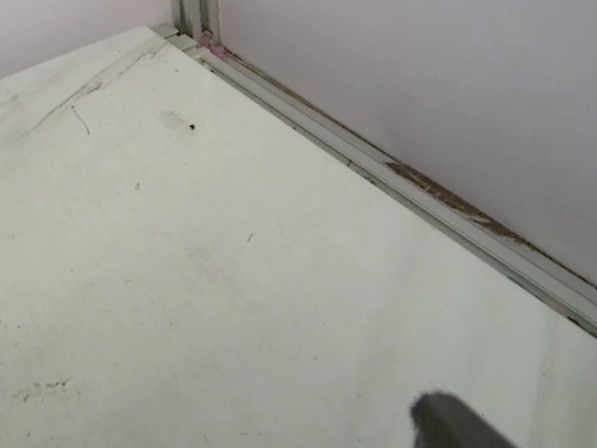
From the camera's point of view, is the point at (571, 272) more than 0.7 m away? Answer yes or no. no
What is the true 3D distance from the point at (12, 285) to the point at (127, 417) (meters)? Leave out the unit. 0.091
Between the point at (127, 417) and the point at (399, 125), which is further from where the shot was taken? point at (399, 125)
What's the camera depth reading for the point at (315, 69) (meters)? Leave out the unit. 0.473
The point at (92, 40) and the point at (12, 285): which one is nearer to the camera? point at (12, 285)
